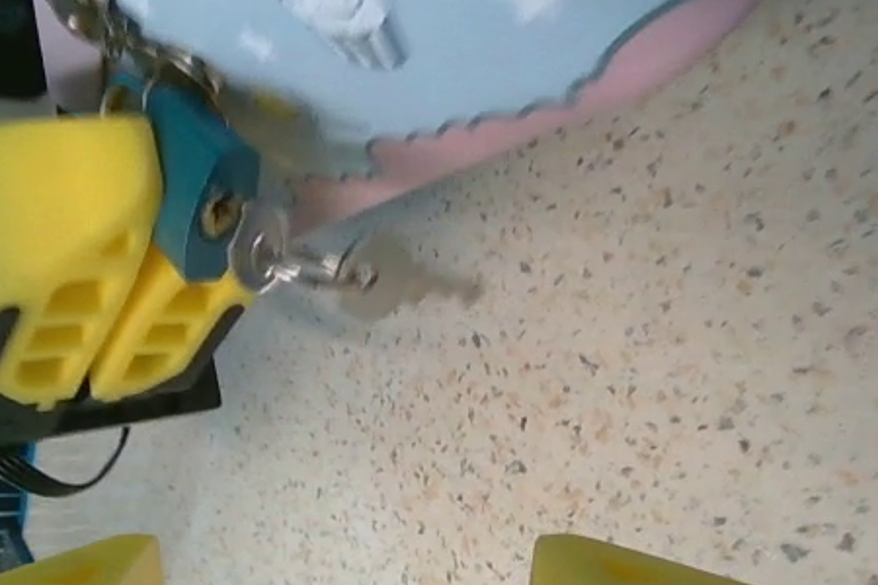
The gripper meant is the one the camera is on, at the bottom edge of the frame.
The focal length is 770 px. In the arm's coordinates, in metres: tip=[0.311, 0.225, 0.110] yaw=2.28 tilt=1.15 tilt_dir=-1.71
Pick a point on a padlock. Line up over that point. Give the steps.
Padlock: pixel (199, 188)
Spot straight below the gripper: (771, 550)
Error right in the picture ≈ -0.021 m
Error up in the picture ≈ 0.056 m
Picture right, in the arm's axes = (cos(yaw), sin(yaw)) = (cos(2.28), sin(2.28)) = (-0.651, 0.759)
Picture up, in the arm's axes = (-sin(yaw), cos(yaw)) = (-0.759, -0.651)
Move = error right × picture right + error up × picture up = -0.021 × (-0.651, 0.759) + 0.056 × (-0.759, -0.651) = (-0.029, -0.052) m
Goal = tip + move = (0.311, 0.225) + (-0.029, -0.052) = (0.282, 0.173) m
Length of the move = √((-0.029)² + (-0.052)²) = 0.060 m
Lined up before the move (within 0.02 m)? 0.060 ≥ 0.02, so no
